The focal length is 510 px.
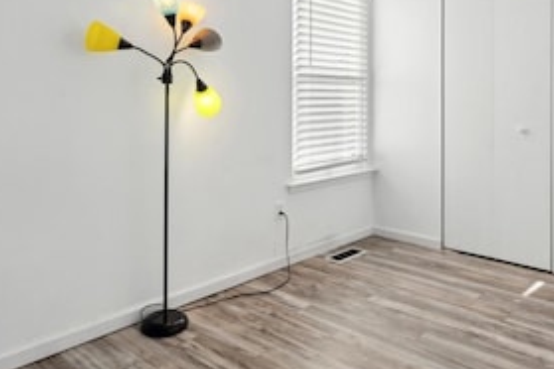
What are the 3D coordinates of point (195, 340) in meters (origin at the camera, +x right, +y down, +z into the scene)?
(-0.41, 0.79, 2.88)

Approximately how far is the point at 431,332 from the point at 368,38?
8.65 feet

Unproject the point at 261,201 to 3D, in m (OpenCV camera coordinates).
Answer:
(-0.10, 0.09, 3.71)

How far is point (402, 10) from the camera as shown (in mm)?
4240

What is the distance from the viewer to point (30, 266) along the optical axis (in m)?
2.62

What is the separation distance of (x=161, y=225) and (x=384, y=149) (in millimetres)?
2264

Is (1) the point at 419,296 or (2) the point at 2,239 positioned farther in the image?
(1) the point at 419,296

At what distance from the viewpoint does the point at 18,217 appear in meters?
2.54

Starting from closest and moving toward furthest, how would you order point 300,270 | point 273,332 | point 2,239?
point 2,239
point 273,332
point 300,270

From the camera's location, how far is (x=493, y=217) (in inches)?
157

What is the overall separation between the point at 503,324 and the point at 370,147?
206cm

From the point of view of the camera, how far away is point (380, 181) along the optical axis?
467 centimetres

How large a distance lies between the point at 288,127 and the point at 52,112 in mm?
1729

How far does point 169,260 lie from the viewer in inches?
126

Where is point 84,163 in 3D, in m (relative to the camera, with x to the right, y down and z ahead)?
(-0.99, -0.13, 2.73)

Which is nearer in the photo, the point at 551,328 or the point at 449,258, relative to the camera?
the point at 551,328

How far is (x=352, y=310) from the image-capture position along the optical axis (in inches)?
126

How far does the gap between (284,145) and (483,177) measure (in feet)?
5.23

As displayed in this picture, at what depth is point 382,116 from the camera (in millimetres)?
4534

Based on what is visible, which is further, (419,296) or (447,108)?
(447,108)

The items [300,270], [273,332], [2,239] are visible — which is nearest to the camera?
[2,239]

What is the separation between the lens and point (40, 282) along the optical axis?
2667 millimetres

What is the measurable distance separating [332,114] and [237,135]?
107 centimetres
